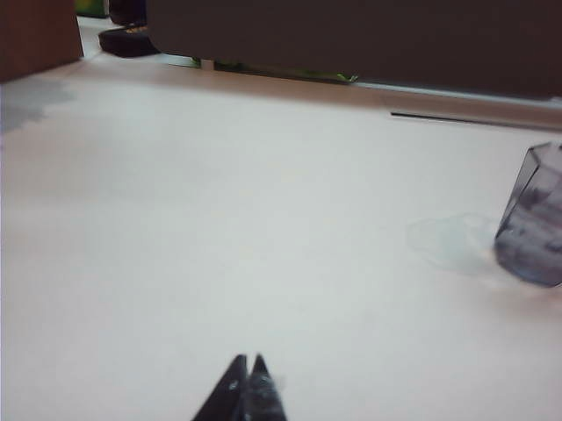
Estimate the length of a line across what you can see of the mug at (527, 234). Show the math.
True size ≈ 11.1 cm
Edge pixels: (527, 151), (527, 281)
Size in the image = 281 - 151 = 130 px
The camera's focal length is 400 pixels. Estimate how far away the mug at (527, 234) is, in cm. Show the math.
Distance from the camera = focal length · true size / size in the image = 400 · 11.1 / 130 = 34.2 cm
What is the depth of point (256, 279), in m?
0.32
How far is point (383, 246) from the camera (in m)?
0.37
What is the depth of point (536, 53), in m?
0.72
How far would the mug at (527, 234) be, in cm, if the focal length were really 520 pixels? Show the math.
Distance from the camera = focal length · true size / size in the image = 520 · 11.1 / 130 = 44.4 cm
